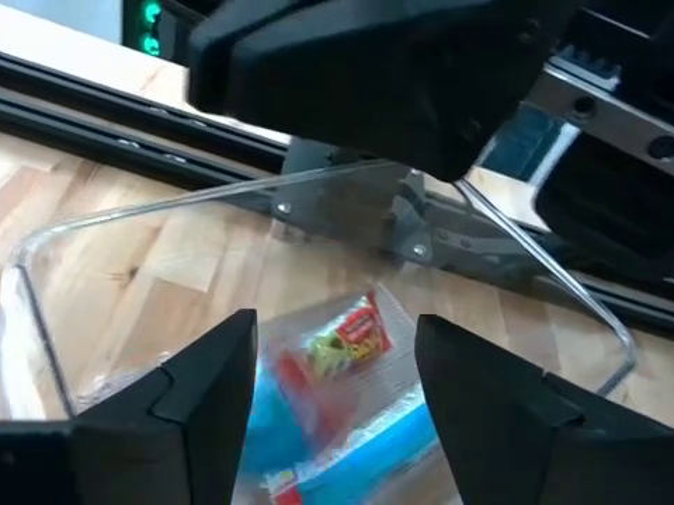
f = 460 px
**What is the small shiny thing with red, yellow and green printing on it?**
It looks like a small packaged snack or candy in a colorful wrapper.

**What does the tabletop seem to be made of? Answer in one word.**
Wood

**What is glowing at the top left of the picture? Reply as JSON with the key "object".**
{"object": "green indicator lights"}

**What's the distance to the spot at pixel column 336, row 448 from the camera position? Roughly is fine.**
224 millimetres

